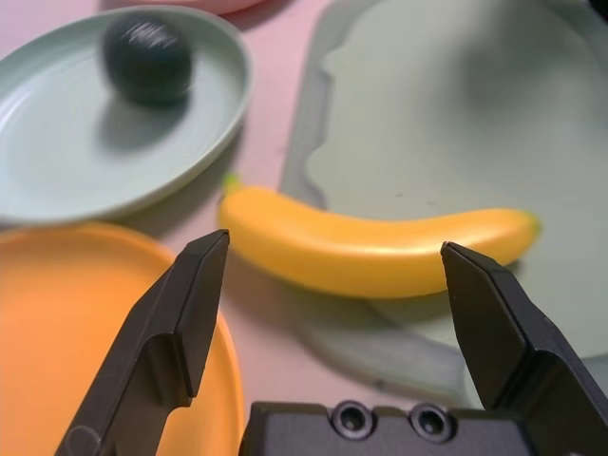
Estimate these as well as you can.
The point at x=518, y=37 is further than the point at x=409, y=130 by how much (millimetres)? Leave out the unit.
42

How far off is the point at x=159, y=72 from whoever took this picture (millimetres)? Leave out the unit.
236

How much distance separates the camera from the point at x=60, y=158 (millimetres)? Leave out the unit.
239

